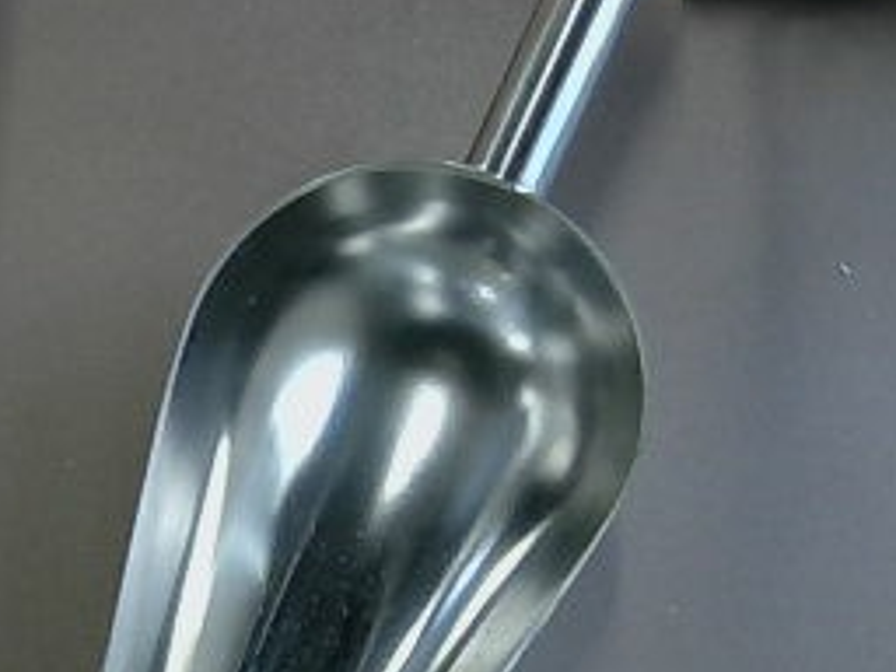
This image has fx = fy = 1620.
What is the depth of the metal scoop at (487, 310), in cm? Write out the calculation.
Physical size ≈ 8.5 cm
Endpoints: (250, 231), (641, 362)
Apparent size = √((641 - 250)² + (362 - 231)²) = 412 px
Depth = focal length · physical size / apparent size = 1620 · 8.5 / 412 = 33.4 cm
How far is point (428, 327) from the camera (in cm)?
34.9
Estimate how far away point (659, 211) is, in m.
0.378
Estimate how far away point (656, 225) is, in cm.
37.7
